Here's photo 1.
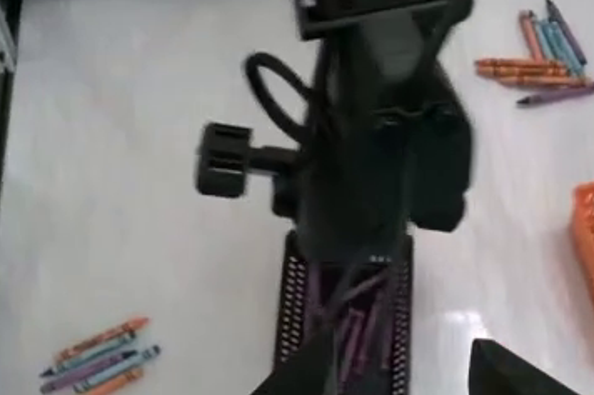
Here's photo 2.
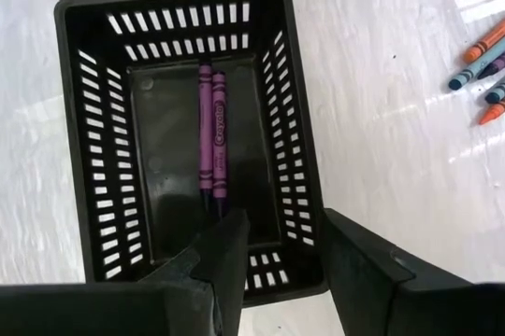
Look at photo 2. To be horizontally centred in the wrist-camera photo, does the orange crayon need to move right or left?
left
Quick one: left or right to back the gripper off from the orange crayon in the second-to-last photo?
right
